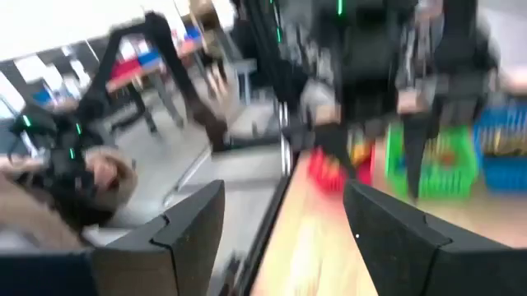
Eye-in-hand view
If a curtain were drawn across the photo starting from the right edge, would the blue basket @ column 504, row 169 be hidden before the centre is?
Yes
Which direction of camera yaw, right or left, would take the green basket @ column 445, row 184 farther from the middle of the image?
Left
